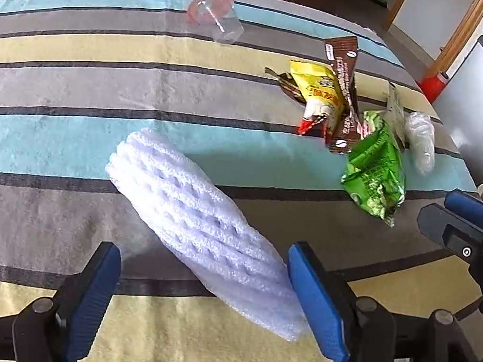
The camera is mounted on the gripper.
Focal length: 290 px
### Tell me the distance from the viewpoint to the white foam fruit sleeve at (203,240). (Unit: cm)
11.6

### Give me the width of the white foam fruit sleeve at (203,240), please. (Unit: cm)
3.3

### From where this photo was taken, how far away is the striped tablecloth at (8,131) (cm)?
15.0

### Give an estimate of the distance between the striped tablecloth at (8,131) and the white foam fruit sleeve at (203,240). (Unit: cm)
13.6

